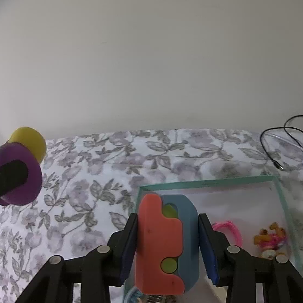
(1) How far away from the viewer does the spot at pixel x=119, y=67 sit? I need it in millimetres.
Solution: Around 376 millimetres.
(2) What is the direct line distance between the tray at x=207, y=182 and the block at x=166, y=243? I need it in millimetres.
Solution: About 174 millimetres.
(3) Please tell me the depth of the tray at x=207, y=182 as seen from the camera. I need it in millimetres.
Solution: It's 247 millimetres away.
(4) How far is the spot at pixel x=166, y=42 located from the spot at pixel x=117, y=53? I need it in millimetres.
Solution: Roughly 119 millimetres.
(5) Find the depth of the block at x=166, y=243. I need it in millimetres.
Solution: That's 91 millimetres.
